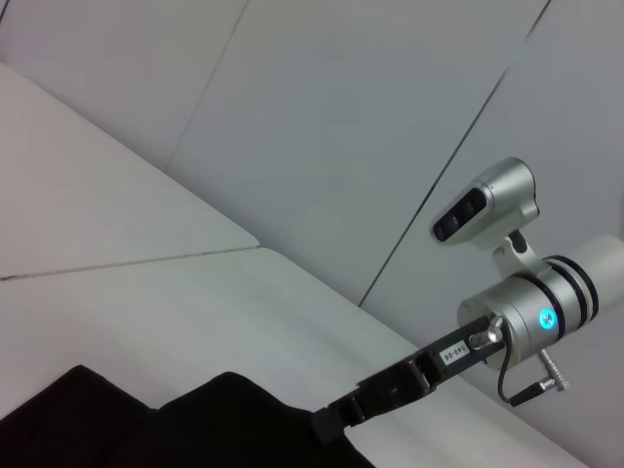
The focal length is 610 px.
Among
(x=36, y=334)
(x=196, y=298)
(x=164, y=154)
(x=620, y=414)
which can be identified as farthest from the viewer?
(x=164, y=154)

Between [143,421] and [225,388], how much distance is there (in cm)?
8.9

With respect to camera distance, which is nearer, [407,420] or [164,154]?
[407,420]

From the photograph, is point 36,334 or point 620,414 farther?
point 620,414

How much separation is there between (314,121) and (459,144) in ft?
0.69

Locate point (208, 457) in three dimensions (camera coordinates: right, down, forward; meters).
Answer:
(-0.065, 0.141, 0.386)

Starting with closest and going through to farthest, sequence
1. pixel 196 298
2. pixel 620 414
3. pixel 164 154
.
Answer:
pixel 196 298 → pixel 620 414 → pixel 164 154

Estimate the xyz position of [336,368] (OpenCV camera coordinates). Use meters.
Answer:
(0.025, 0.141, 0.638)

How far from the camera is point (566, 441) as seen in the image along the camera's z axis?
805mm

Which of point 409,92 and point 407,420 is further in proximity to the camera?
point 409,92

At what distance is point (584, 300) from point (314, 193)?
19.70 inches

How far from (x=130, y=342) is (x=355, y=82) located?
21.23 inches

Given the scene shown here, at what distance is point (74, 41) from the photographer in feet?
3.30

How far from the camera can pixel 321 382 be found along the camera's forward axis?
0.59 meters

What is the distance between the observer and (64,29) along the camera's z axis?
100.9 centimetres

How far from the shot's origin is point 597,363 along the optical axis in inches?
31.14

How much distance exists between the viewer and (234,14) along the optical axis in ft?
3.03

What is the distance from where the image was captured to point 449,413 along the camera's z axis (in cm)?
69.2

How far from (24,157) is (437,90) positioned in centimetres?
52.9

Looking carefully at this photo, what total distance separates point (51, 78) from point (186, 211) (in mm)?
393

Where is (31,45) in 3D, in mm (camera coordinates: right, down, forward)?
(-470, -316, 1030)

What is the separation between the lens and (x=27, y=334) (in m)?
0.41

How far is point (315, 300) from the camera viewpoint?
801mm
